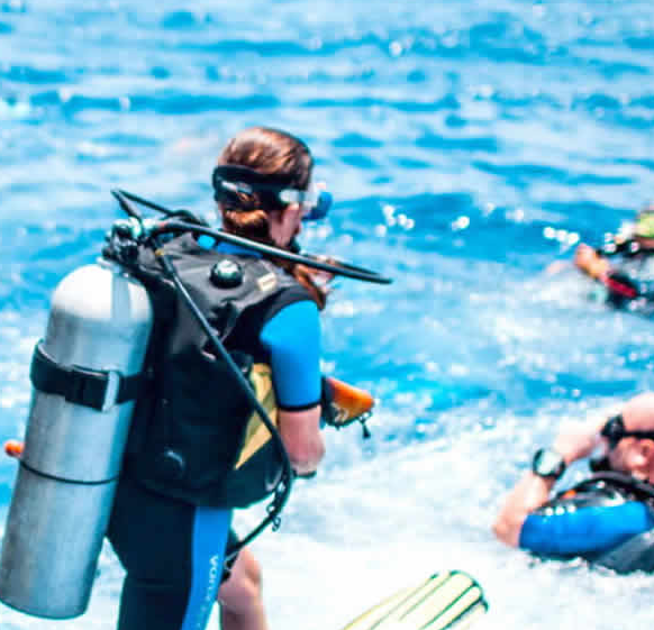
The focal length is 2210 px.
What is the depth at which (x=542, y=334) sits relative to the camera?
14.3 m

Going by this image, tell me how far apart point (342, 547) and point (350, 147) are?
39.0 feet

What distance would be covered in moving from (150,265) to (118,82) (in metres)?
20.9

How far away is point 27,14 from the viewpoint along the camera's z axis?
1292 inches

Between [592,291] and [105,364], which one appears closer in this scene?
[105,364]

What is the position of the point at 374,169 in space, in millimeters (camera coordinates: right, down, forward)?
(437, -1337, 20229)

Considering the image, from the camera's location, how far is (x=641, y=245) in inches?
566

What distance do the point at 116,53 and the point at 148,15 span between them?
388 centimetres

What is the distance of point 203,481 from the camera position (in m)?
5.52

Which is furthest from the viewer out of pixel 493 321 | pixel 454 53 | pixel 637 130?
pixel 454 53

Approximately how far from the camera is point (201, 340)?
5243 millimetres

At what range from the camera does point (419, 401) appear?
1280 centimetres

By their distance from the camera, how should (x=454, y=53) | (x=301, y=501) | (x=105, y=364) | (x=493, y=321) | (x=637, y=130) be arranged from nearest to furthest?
(x=105, y=364) < (x=301, y=501) < (x=493, y=321) < (x=637, y=130) < (x=454, y=53)

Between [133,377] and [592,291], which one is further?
[592,291]

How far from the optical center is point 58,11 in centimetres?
3313

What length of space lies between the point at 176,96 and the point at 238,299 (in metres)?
19.9

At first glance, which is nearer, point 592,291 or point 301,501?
point 301,501

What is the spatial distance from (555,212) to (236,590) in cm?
1171

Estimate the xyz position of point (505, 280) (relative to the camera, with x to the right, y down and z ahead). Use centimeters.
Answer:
(129, -25, 1594)

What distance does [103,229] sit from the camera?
688 inches

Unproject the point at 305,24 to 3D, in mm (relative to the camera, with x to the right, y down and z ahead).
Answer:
(-305, -4047, 30747)

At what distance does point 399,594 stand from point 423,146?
13602mm

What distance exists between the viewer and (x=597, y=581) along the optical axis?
8.93 metres
